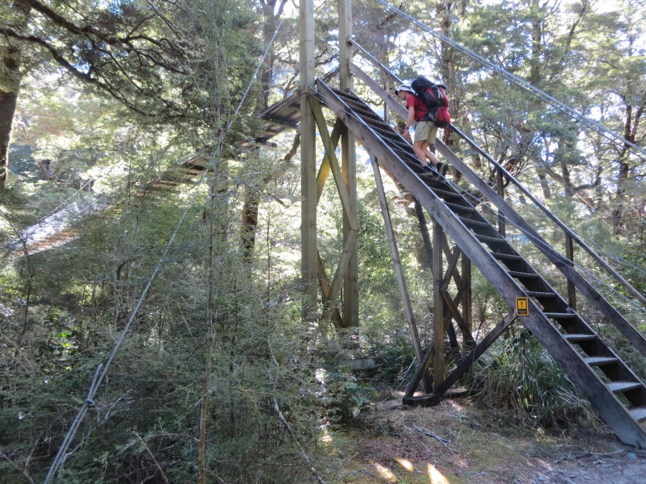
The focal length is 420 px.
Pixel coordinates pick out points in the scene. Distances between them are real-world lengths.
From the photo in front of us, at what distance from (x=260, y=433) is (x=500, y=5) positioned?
34.5ft

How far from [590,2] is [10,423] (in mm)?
13580

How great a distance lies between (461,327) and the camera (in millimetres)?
5414

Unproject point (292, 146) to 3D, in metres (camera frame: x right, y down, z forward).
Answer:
(-0.90, -2.81, 12.44)

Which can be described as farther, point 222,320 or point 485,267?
point 485,267

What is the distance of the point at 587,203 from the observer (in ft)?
34.8

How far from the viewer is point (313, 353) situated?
329cm

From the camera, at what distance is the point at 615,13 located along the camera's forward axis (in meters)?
10.4

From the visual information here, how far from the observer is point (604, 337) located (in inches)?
216

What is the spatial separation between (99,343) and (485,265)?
3.29m

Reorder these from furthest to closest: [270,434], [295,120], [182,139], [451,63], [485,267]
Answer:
[451,63] → [295,120] → [182,139] → [485,267] → [270,434]

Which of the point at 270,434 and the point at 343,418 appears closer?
the point at 270,434

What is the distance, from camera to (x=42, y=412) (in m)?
2.73

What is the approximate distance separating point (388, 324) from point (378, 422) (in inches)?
124

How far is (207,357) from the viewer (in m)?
2.22

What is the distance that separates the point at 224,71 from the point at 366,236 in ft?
21.6

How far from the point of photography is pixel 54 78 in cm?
792

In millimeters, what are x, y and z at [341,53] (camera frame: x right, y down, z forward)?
(284, -2942, 6549)

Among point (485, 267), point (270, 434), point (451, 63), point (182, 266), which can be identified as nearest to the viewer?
point (270, 434)

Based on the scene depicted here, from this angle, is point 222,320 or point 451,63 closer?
point 222,320

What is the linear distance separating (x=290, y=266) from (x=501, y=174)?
294 centimetres

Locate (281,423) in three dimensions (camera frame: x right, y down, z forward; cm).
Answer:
(-24, 105, 247)

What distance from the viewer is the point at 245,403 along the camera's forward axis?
2426mm
